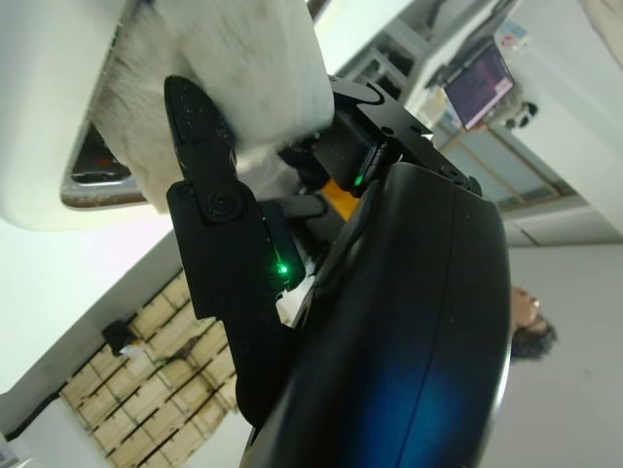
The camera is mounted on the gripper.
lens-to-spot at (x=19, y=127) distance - 0.09 metres
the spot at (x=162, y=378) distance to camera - 3.13 metres
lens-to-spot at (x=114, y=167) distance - 0.14 metres
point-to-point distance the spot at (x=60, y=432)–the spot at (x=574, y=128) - 5.83 metres
